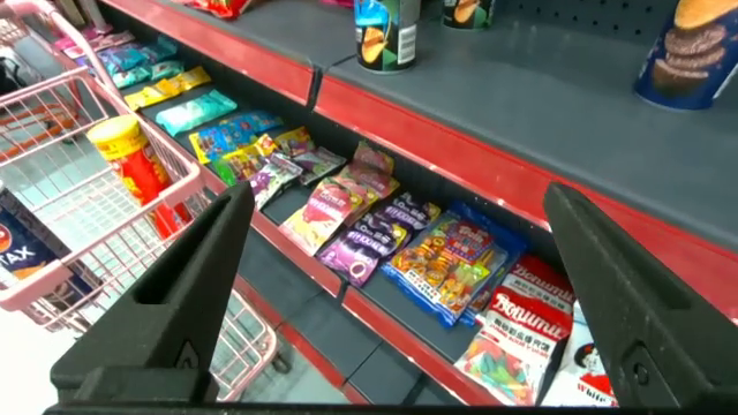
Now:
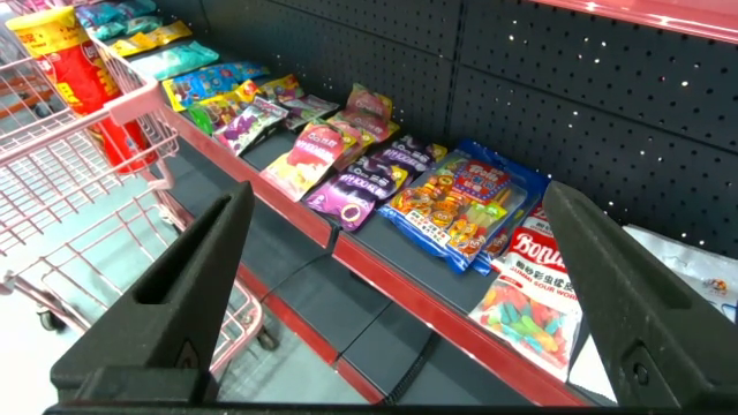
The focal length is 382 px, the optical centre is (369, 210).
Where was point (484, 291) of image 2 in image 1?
[468, 343]
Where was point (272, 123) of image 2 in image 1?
[288, 180]
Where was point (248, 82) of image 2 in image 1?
[265, 136]
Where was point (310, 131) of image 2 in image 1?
[322, 190]
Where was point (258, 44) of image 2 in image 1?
[273, 96]
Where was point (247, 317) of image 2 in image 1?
[263, 344]
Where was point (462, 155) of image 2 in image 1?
[453, 216]
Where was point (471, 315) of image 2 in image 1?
[456, 364]
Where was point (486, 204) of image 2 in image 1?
[472, 264]
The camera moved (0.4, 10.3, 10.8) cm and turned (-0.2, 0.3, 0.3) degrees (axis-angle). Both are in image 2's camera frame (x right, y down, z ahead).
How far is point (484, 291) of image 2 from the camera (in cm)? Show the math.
In image 1: (468, 343)
Lens distortion: small
Corrected for the turn = (468, 343) rotated by (0.2, -0.3, -0.3) degrees = (466, 341)
Parallax in y = 341 - 291 = 50 px
Pixels from centre = 341 - 210 = 131 px
Depth = (focal length · move down - pixels from centre · move ahead) / parallax = (382 · 10.3 - 131 · 10.8) / 50 = (3934.6 - 1414.8) / 50 = 2519.8 / 50 = 50.4 cm
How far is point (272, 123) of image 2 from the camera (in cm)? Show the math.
In image 1: (288, 180)
Lens distortion: small
Corrected for the turn = (288, 180) rotated by (0.2, -0.3, -0.3) degrees = (286, 179)
Parallax in y = 179 - 123 = 56 px
Pixels from centre = 179 - 210 = -31 px
Depth = (focal length · move down - pixels from centre · move ahead) / parallax = (382 · 10.3 - (-31) · 10.8) / 56 = (3934.6 - (-334.8)) / 56 = 4269.4 / 56 = 76.2 cm
